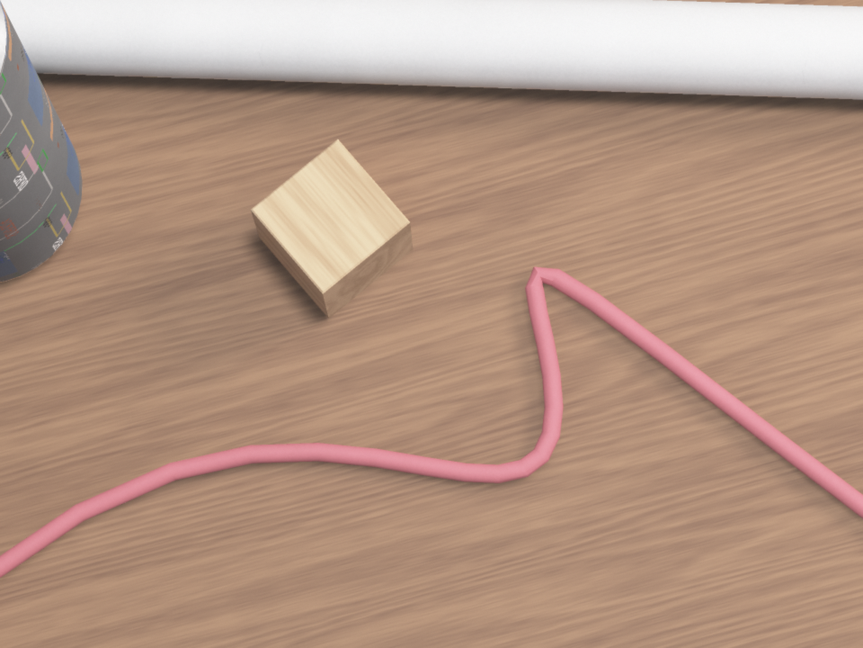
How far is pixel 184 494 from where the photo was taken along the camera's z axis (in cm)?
76.7

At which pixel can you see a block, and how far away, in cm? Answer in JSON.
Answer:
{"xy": [333, 229], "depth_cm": 75.2}

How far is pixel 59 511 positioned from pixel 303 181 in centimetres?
10.9

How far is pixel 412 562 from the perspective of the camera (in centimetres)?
76.2

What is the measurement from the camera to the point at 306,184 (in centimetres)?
75.4

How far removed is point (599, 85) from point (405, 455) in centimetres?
11.2

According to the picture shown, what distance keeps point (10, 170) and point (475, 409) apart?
0.15 meters

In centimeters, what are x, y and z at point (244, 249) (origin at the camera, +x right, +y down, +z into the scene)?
(-5.0, -2.0, 78.2)

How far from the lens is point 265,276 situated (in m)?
0.78

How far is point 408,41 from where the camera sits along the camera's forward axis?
0.77 metres

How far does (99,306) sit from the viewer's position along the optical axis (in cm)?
77.9

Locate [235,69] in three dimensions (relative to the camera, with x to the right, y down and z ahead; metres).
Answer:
(-0.052, -0.068, 0.774)

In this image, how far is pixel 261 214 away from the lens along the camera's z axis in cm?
75.3

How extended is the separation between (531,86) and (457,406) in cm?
8.8

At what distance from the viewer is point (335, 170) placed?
0.76 m
